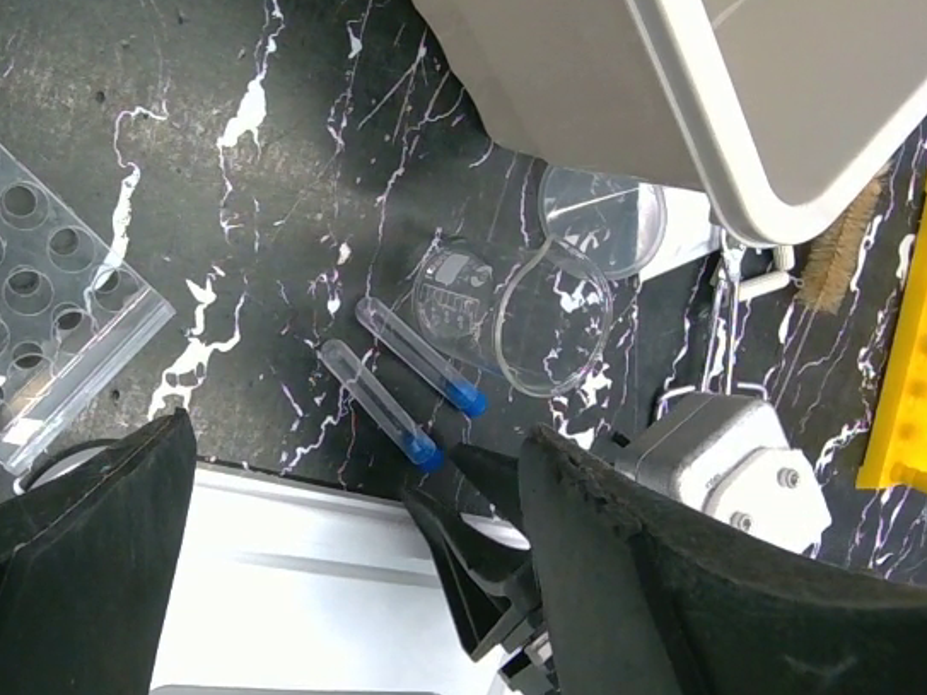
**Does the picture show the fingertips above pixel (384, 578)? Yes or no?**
yes

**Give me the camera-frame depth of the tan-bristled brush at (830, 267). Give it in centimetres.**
44.2 cm

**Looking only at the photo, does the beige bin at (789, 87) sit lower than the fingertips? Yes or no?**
no

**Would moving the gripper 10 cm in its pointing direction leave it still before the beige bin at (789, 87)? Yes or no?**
yes

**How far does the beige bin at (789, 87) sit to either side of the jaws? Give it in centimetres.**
right by 15.5 cm

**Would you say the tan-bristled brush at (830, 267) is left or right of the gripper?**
right

